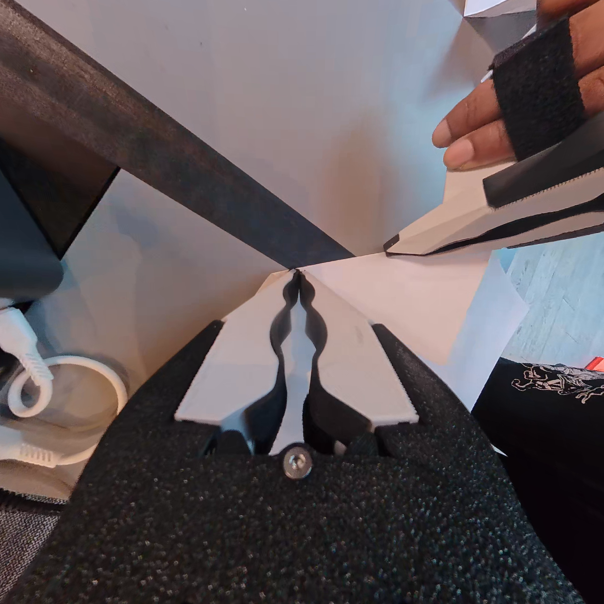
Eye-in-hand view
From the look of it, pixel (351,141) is 160 mm from the camera.
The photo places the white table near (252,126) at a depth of 137 mm.
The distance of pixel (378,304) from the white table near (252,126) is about 130 mm.
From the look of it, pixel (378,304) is 174 mm from the camera.
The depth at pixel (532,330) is 1409 mm.
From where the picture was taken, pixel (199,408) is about 66 mm away.
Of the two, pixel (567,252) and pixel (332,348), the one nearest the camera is pixel (332,348).
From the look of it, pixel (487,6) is 178 mm from the camera.
